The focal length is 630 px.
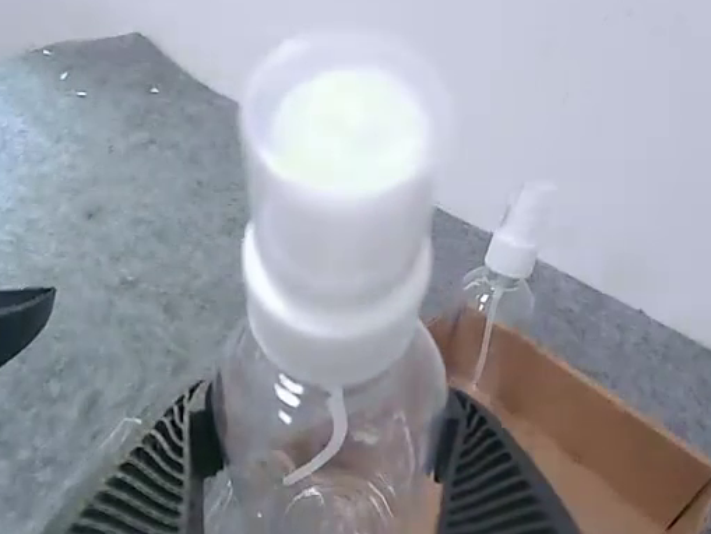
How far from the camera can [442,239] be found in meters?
0.52

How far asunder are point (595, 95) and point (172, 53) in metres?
0.46

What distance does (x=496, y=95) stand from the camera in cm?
47.9

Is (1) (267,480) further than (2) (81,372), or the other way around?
(2) (81,372)

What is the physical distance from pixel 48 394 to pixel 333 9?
376 mm

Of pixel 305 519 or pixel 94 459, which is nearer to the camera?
pixel 305 519

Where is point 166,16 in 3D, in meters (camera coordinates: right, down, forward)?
(-0.198, -0.264, 0.665)

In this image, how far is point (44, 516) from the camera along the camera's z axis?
11.54 inches

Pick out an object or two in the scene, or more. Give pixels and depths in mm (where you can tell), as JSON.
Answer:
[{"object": "clear bottle", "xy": [331, 482]}, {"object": "cardboard box", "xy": [592, 460], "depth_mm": 352}]

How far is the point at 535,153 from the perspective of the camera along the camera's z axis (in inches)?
18.90

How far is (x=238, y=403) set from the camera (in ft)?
0.37

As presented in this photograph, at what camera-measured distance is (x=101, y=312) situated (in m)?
0.40

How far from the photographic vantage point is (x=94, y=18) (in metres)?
0.74

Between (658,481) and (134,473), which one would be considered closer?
(134,473)

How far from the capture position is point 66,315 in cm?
39.0

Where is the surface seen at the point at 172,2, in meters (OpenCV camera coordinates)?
(-0.188, -0.272, 0.650)

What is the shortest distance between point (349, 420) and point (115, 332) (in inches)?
12.32

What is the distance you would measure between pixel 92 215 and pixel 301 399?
416 millimetres
